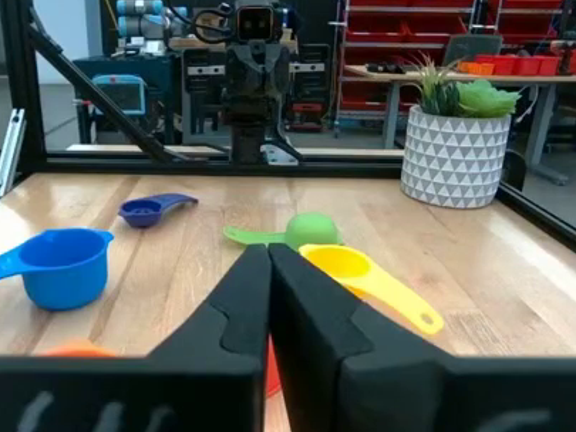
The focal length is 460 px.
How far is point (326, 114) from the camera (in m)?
3.937
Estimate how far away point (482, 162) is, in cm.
60.2
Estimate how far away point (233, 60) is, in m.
0.556
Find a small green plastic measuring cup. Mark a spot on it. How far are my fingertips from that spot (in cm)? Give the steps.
Where the fingertips would meet: at (264, 262), depth ≈ 10.9 cm
Small green plastic measuring cup: at (310, 228), depth ≈ 50.4 cm
Forward = object depth − fingertip depth = 50.4 − 10.9 = 39.5 cm
Right of the fingertips ≈ 8.9 cm
Down from the fingertips ≈ 3.0 cm
Total distance = √(forward² + right² + down²) = √(39.5² + 8.9² + 3.0²) = 40.6 cm
